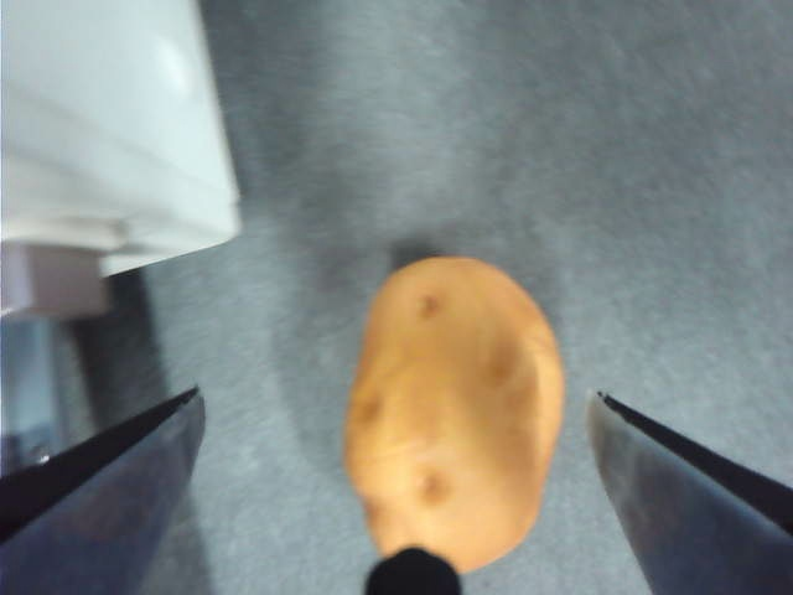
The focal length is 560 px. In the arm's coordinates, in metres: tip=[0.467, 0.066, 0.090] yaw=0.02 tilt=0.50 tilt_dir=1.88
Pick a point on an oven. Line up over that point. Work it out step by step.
Oven: at (112, 123)
Where the gripper would land: (414, 399)
Gap right in the image: about -0.063 m
Gap up in the image: about 0.061 m
Image right, in the arm's axes = (cos(yaw), sin(yaw)) = (cos(0.02), sin(0.02)) = (1.000, 0.020)
Image up, in the arm's axes = (-sin(yaw), cos(yaw)) = (-0.020, 1.000)
Move = gap right * image right + gap up * image up = -0.063 * (1.000, 0.020) + 0.061 * (-0.020, 1.000) = (-0.064, 0.060) m
Goal = tip + move = (0.467, 0.066) + (-0.064, 0.060) = (0.403, 0.126) m
Distance to move = sqrt((-0.064)^2 + 0.060^2) = 0.088 m
Lined up already (within 0.02 m)? 0.088 >= 0.02, so no
